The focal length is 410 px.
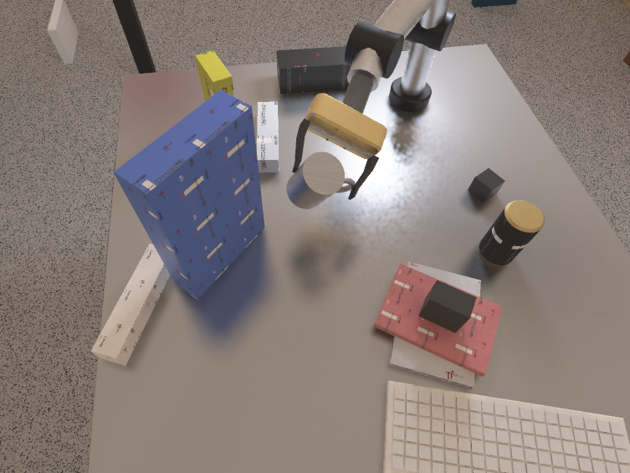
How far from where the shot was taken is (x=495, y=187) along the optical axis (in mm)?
832

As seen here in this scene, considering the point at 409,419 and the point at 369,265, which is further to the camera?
the point at 369,265

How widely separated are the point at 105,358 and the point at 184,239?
244mm

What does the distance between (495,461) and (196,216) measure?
1.804ft

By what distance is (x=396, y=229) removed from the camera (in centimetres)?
81.7

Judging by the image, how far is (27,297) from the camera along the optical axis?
161.5 centimetres

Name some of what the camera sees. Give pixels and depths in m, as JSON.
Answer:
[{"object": "box", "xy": [268, 137], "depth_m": 0.883}, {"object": "cube", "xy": [486, 185], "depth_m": 0.832}]

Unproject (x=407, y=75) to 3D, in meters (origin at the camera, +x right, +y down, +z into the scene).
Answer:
(0.212, -0.368, 0.949)

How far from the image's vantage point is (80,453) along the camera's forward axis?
1.336 m

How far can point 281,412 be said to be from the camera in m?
0.627

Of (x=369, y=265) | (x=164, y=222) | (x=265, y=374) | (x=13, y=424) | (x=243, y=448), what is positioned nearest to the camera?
(x=164, y=222)

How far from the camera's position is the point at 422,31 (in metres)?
0.848

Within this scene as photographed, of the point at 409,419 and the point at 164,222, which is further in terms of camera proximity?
the point at 409,419

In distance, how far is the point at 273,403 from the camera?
63.3cm

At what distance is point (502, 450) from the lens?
0.598 m

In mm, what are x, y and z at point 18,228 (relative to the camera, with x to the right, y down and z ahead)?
(-1300, -33, 1783)

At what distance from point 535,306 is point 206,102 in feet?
2.122

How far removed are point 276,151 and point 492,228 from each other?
1.467 feet
